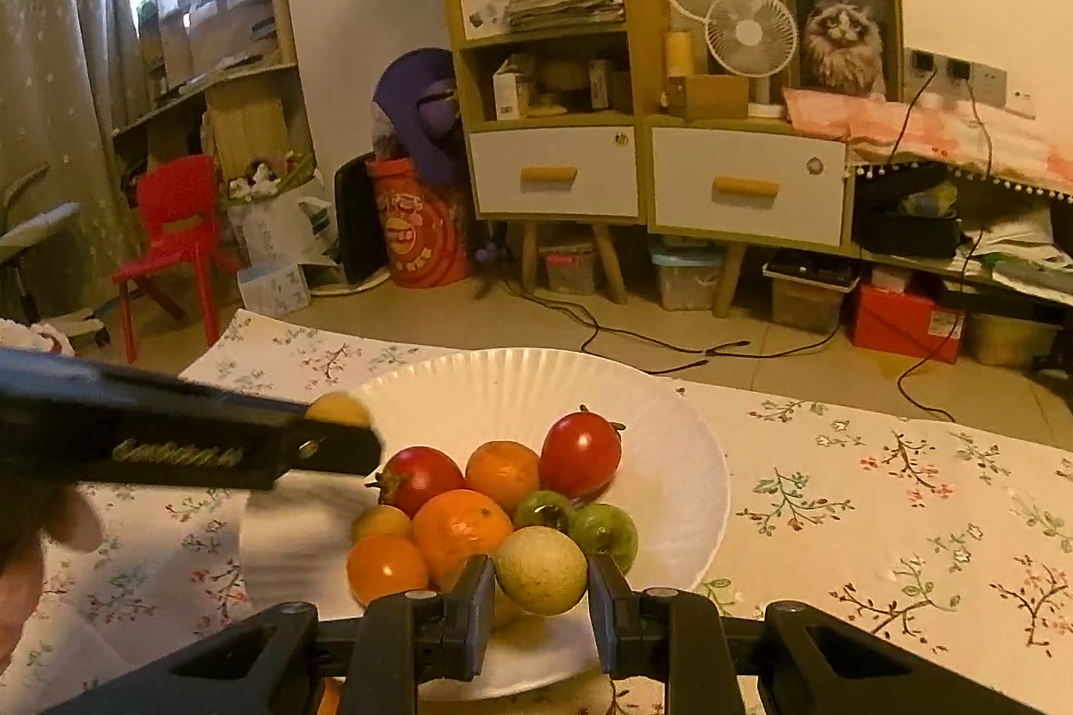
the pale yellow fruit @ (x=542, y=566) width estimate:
0.9 inches
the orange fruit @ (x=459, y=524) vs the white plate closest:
The orange fruit
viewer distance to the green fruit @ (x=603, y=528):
8.0 inches
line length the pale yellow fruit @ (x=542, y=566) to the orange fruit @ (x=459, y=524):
3.6 inches
